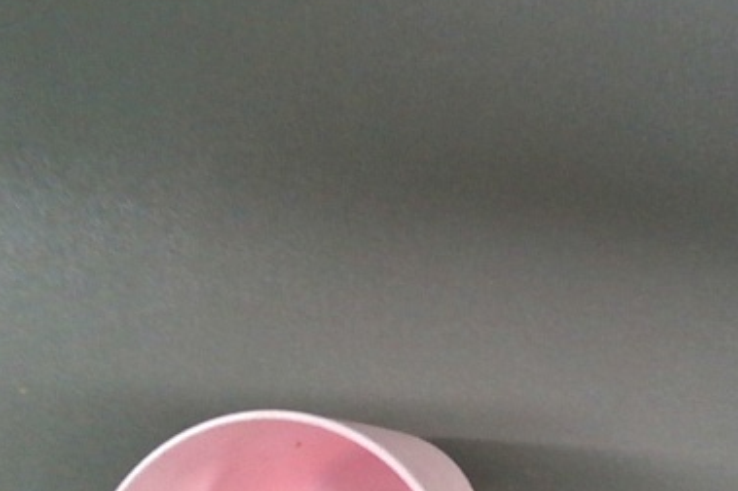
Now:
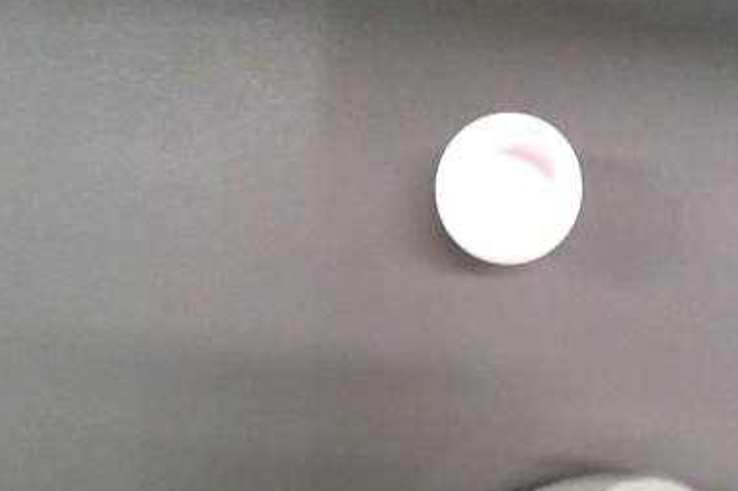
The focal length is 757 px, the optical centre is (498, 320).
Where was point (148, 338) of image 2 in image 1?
out of view
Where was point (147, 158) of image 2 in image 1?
out of view
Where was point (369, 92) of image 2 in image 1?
[77, 324]
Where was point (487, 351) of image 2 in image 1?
out of view
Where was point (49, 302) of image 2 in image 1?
out of view
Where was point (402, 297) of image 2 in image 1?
out of view
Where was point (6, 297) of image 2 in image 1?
out of view
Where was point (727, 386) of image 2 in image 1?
out of view
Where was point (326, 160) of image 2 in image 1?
out of view
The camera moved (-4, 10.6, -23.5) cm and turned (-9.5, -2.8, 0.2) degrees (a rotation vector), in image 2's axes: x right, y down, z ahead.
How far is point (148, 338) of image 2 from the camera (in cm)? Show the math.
In image 1: out of view, so can't triangulate
Depth ≈ 50.7 cm
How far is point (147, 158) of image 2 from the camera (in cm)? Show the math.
In image 1: out of view, so can't triangulate
Depth ≈ 48.9 cm
